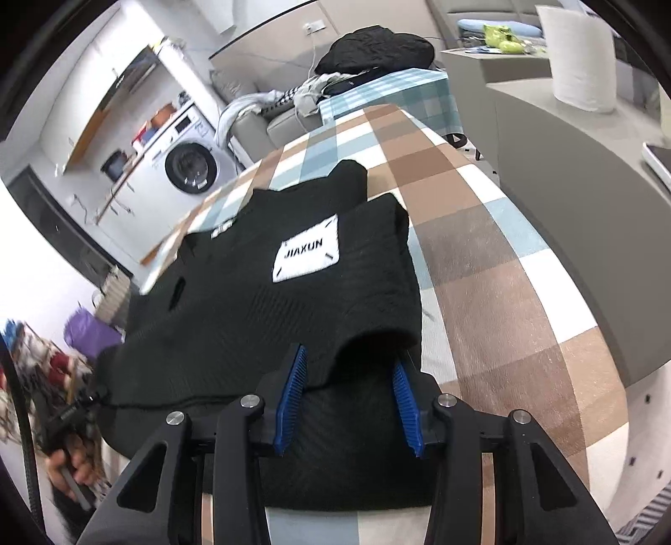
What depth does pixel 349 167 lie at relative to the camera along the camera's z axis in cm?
28.6

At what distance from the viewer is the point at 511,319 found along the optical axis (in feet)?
0.451

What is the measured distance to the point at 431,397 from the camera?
0.084 meters

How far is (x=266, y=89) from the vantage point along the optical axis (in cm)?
183.9

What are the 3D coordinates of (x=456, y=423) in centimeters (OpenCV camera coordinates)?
(3.4, 4.1, 6.7)

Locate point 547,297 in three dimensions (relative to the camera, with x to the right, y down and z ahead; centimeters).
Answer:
(13.1, 0.5, 13.1)

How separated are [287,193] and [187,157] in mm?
2370

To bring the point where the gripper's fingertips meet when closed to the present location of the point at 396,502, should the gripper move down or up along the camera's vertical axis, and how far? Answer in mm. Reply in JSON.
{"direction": "down", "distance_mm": 73}

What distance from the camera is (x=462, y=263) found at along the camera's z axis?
0.176 meters

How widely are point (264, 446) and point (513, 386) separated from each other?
0.129 meters

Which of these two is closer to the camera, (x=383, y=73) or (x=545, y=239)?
(x=545, y=239)

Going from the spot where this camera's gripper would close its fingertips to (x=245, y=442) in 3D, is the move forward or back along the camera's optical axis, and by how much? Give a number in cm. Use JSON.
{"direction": "back", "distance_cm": 6.9}

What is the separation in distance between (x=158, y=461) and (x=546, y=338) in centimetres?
19.2

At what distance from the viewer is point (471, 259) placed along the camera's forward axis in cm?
17.4

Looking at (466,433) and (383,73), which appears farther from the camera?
(383,73)

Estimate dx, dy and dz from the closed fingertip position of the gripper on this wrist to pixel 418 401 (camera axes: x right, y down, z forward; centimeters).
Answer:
(2.4, 0.3, -4.6)

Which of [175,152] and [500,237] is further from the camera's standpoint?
[175,152]

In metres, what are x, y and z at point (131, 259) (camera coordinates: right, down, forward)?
(-2.997, -0.420, 2.663)

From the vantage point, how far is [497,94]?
228mm

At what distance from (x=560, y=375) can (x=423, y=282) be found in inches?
4.56

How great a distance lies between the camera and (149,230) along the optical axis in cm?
240.6

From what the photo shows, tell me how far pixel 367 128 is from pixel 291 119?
1507 millimetres

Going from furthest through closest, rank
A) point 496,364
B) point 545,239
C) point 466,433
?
1. point 545,239
2. point 496,364
3. point 466,433

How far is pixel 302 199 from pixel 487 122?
0.703m

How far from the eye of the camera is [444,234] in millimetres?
199

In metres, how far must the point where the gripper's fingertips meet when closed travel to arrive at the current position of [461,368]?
0.068

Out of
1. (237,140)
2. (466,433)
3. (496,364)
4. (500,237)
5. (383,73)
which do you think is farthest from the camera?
(237,140)
